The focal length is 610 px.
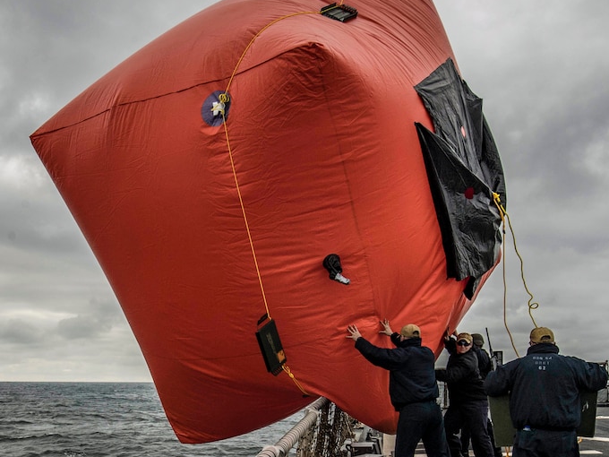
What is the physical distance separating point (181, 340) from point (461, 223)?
2566 millimetres

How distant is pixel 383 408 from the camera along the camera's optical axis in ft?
16.5

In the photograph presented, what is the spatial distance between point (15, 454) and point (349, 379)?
24.7 metres

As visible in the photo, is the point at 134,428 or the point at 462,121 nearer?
the point at 462,121

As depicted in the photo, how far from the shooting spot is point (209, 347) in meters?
4.54

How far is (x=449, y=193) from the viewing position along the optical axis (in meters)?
5.15

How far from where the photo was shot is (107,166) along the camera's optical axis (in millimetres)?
4678

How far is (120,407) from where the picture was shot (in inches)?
2874

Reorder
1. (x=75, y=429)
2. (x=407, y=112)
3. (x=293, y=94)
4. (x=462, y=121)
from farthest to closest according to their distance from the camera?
(x=75, y=429) → (x=462, y=121) → (x=407, y=112) → (x=293, y=94)

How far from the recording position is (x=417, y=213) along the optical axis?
4.81 meters

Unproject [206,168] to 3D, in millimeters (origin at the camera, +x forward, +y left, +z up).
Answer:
(4241, 682, 418)

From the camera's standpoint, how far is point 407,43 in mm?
5808

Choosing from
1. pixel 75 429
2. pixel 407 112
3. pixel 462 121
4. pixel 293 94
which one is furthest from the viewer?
pixel 75 429

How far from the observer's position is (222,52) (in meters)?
4.41

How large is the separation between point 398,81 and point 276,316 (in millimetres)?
2157

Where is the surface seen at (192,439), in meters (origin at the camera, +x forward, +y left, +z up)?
(5.35, 1.00, -1.90)

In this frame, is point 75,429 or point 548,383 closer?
point 548,383

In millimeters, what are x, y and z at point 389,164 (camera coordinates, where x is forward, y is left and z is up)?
(4561, -624, 470)

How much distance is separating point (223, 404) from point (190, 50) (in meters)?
2.78

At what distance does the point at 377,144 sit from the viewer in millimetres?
4468

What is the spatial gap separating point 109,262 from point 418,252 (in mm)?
2482

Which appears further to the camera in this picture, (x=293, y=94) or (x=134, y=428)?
(x=134, y=428)

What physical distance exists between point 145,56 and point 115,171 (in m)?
1.00
